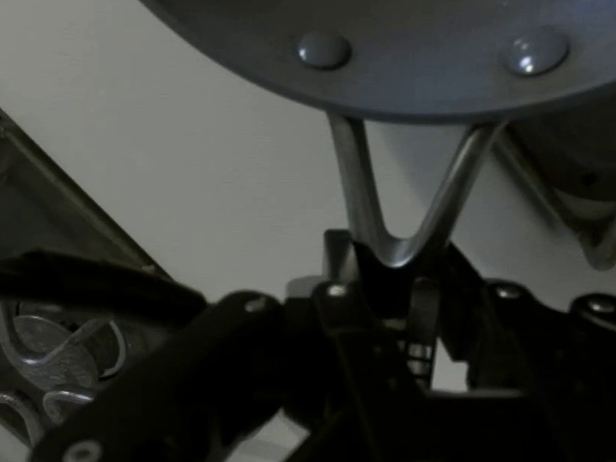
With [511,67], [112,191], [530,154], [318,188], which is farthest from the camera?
[112,191]

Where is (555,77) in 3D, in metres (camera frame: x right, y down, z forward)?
(0.056, -0.035, 0.127)

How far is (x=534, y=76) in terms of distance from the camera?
0.425 feet

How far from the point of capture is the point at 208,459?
0.307 feet

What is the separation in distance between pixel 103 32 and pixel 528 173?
0.614 feet

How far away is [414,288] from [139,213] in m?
0.17

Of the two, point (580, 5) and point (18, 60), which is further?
point (18, 60)

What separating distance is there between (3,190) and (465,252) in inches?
9.33

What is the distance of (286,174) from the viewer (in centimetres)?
24.9

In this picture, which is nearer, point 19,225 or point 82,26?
point 82,26

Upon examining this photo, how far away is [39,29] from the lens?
0.800ft

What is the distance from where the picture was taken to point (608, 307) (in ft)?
0.40

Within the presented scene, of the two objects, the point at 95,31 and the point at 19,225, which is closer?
the point at 95,31

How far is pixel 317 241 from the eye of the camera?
26.2cm

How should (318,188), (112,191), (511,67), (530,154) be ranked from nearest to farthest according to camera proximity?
(511,67), (530,154), (318,188), (112,191)

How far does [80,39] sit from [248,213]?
107 millimetres

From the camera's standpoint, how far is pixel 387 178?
239mm

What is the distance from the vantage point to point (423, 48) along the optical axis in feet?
0.48

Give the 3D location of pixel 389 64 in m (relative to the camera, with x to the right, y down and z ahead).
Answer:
(0.021, -0.043, 0.143)

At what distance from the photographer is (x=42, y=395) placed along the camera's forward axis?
12.73 inches

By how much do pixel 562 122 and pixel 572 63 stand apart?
92 millimetres

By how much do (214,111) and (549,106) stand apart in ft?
0.50

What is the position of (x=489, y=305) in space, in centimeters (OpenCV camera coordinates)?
(3.9, 1.6, 12.3)
